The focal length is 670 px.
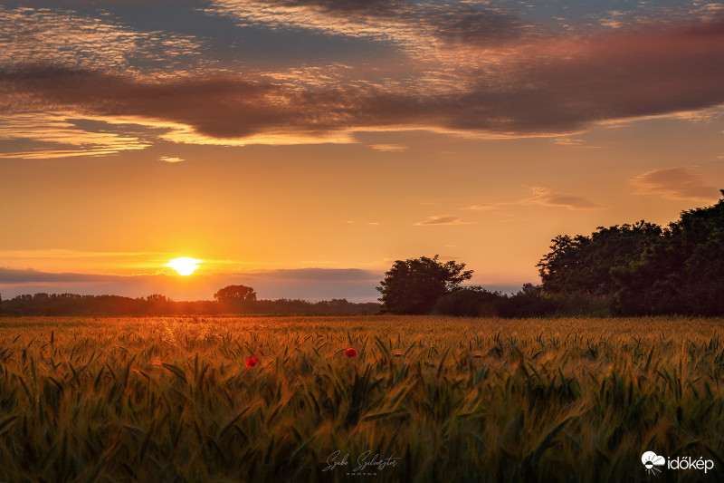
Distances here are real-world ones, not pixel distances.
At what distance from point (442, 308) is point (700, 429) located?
43389 mm

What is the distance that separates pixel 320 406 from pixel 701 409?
219 cm

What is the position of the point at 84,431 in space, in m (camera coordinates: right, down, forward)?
(-1.30, 0.89, 3.14)

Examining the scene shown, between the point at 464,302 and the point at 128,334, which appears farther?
the point at 464,302

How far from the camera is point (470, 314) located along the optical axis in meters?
43.3

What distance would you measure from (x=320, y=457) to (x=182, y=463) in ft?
1.89

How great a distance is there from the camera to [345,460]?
9.04 ft

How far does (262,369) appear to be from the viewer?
4.82m

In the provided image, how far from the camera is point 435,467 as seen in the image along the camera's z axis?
283 centimetres

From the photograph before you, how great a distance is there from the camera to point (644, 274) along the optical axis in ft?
114

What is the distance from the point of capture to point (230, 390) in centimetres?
432

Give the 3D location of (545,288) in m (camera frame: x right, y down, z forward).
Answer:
(15.95, 4.10, 58.44)

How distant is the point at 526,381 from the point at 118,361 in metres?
3.27

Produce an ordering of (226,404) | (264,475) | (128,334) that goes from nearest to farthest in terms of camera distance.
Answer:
(264,475), (226,404), (128,334)

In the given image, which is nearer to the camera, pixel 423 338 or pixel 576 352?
pixel 576 352

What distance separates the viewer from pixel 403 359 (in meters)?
5.82

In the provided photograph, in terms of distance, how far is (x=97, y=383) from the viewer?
178 inches

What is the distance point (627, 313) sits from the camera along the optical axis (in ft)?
111

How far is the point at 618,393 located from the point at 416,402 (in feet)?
4.04

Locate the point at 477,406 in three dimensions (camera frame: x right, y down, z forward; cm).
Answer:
(58, 83, 340)

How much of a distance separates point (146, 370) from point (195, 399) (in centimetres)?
131

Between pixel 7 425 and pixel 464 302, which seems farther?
pixel 464 302

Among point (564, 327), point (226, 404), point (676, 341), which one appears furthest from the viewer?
point (564, 327)
